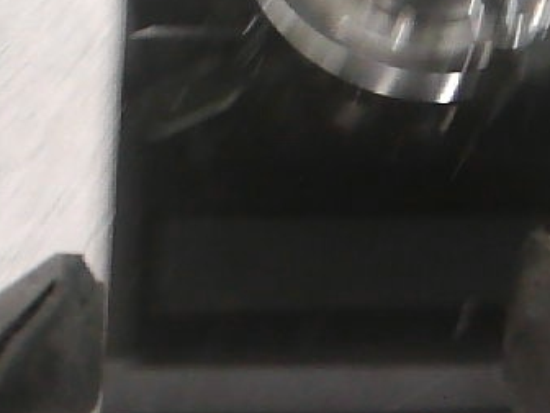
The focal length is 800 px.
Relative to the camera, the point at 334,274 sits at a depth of 337 mm.
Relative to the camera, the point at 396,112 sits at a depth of 364 mm.
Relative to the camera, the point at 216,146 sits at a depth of 356 mm.
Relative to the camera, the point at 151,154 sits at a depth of 354 mm.
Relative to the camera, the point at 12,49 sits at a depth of 372 mm.
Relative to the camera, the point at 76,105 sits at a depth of 363 mm.
